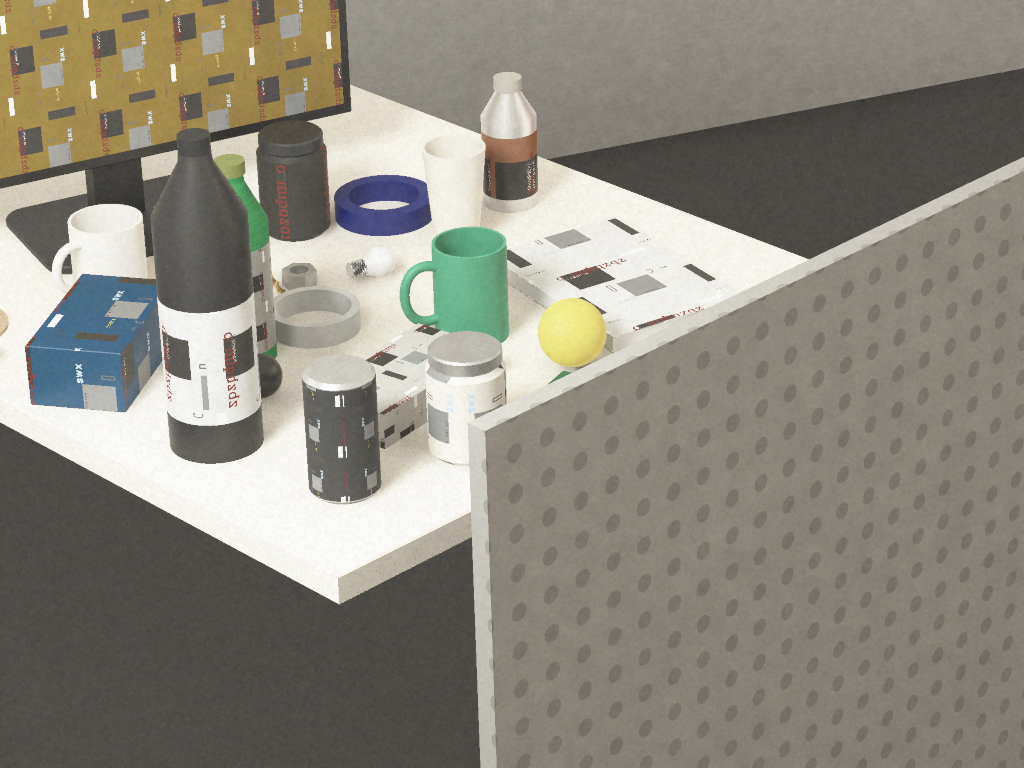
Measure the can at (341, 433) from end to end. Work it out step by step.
Physical span ≈ 13.4 cm
Edge pixels: (337, 355), (345, 503)
Apparent span = √((345 − 337)² + (503 − 355)²) = 148 px
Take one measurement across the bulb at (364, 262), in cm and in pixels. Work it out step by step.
Physical span ≈ 4.8 cm
Edge pixels: (347, 263), (394, 261)
Apparent span = √((394 − 347)² + (263 − 261)²) = 47 px
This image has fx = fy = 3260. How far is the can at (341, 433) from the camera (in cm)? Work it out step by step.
Distance from the camera = focal length × physical span / apparent span = 3260 × 13.4 / 148 = 295.2 cm
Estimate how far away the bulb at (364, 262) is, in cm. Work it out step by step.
Distance from the camera = focal length × physical span / apparent span = 3260 × 4.8 / 47 = 332.9 cm
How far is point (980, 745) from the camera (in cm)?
327.6
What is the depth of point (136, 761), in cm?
424.9
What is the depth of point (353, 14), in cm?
568.2
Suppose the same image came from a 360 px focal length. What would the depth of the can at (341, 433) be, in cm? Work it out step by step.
Distance from the camera = focal length × physical span / apparent span = 360 × 13.4 / 148 = 32.6 cm
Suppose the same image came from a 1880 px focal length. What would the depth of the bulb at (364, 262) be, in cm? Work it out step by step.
Distance from the camera = focal length × physical span / apparent span = 1880 × 4.8 / 47 = 192.0 cm
